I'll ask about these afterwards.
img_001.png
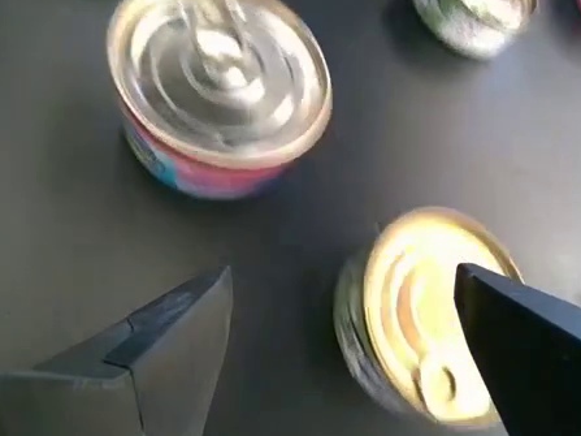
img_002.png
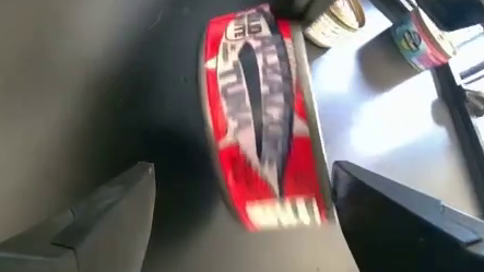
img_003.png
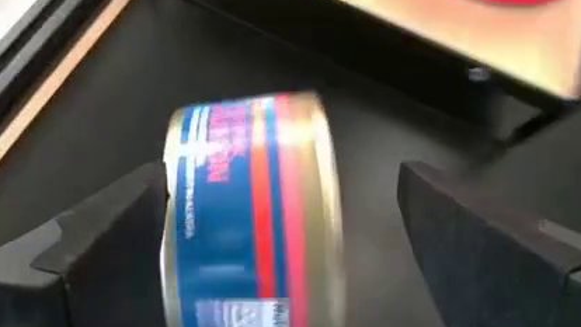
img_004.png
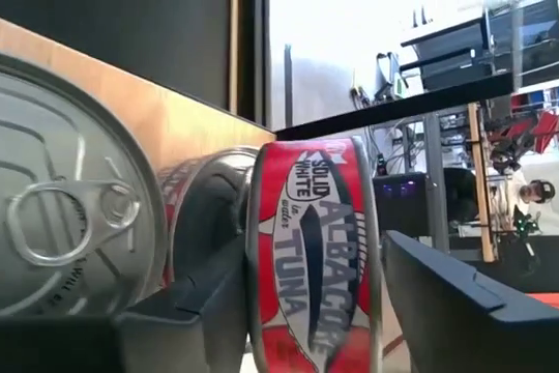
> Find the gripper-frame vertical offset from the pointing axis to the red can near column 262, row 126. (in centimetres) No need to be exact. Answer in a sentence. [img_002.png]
From the hand camera's perspective, the red can near column 262, row 126 is offset from the gripper centerline by 2 centimeters up.
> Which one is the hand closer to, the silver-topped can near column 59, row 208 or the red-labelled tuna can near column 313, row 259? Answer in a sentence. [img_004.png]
Of the silver-topped can near column 59, row 208 and the red-labelled tuna can near column 313, row 259, the one the claw is nearest to is the red-labelled tuna can.
